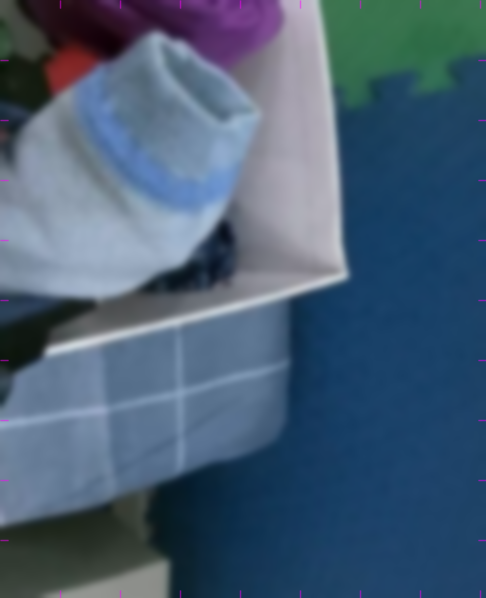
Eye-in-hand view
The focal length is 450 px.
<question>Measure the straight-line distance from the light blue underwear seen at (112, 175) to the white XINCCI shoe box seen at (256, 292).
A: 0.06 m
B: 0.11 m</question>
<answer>B</answer>
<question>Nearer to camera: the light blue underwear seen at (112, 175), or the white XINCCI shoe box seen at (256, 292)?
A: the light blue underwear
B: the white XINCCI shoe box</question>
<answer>A</answer>
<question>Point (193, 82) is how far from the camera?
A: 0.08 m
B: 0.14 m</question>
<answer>A</answer>
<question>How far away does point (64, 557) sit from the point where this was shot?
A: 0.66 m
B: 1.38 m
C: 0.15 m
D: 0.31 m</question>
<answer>D</answer>
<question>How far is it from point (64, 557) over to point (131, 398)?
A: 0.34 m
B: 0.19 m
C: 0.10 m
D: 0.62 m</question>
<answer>B</answer>
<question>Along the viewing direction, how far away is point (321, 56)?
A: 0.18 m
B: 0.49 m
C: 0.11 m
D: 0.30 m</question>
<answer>A</answer>
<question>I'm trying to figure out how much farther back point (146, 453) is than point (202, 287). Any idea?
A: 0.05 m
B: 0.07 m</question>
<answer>B</answer>
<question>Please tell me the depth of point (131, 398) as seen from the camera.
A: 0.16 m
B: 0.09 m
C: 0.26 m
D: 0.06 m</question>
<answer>C</answer>
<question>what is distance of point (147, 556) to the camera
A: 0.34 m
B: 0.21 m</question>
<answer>A</answer>
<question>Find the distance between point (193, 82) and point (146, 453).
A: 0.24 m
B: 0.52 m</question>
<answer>A</answer>
